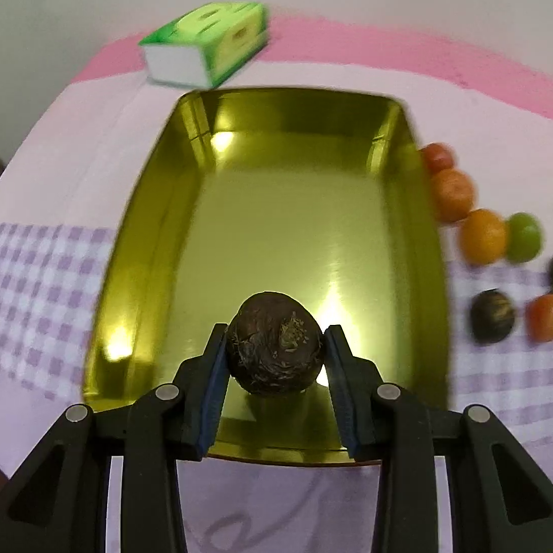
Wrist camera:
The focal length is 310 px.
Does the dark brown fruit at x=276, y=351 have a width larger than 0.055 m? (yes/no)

No

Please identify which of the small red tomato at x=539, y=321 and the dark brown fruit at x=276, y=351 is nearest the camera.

The dark brown fruit

